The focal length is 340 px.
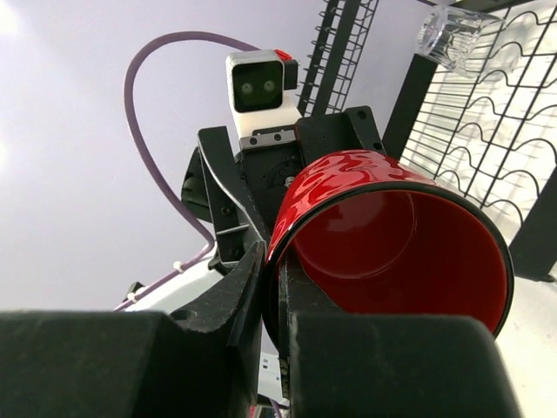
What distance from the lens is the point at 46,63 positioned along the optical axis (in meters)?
0.67

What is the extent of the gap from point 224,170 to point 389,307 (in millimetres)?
133

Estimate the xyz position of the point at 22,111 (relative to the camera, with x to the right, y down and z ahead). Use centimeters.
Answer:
(-54.6, -19.7, 69.9)

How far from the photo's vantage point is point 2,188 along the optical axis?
74.7cm

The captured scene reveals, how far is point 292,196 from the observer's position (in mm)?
156

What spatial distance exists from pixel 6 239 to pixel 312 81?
0.78 meters

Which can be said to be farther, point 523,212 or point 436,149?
point 436,149

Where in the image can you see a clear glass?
(452, 30)

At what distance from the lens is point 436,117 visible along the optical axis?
576 mm

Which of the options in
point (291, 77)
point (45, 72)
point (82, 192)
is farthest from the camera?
point (82, 192)

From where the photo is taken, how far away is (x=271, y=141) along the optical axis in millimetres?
271

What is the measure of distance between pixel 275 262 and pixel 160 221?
0.72 m

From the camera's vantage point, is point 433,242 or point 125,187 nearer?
point 433,242

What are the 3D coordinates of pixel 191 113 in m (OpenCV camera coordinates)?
(-0.196, -0.194, 0.707)

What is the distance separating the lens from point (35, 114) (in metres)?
0.70

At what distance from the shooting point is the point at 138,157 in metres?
0.74

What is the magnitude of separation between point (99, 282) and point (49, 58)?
0.51m

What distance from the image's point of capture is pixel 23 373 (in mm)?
30
